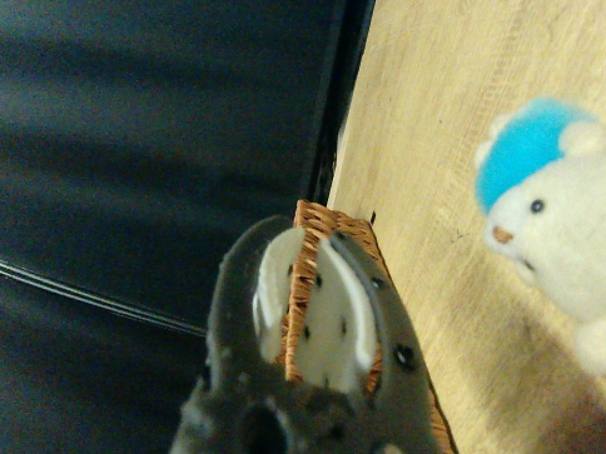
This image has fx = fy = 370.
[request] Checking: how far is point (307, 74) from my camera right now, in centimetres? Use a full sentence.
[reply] From the viewpoint of this photo, point (307, 74) is 63.2 centimetres away.
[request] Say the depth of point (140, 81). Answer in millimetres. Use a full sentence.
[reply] The distance from the camera to point (140, 81) is 608 millimetres.
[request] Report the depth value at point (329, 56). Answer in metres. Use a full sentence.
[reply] Point (329, 56) lies at roughly 0.629 metres from the camera.
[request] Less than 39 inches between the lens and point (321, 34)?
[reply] Yep.
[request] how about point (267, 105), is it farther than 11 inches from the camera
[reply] Yep.
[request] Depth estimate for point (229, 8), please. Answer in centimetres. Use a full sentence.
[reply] The depth of point (229, 8) is 58.6 centimetres.
